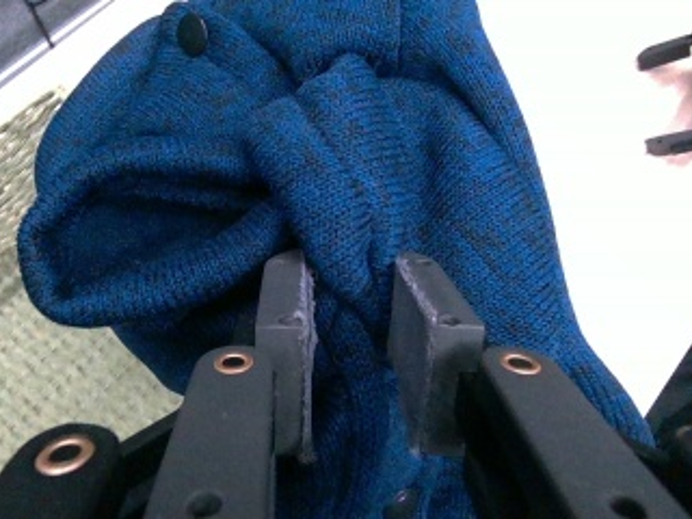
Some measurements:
The depth of the spot at [126, 375] is 348 millimetres.
Along the camera's viewing axis, the spot at [587, 275] is 420 millimetres out.
Relative to the camera, the spot at [656, 27] sits at a depth of 500 millimetres.
The camera's distance to the spot at [528, 113] is greater than its distance to the spot at [502, 232] by 346 millimetres.
Straight-line distance, the spot at [126, 375] to the spot at [502, 370]: 345 millimetres.
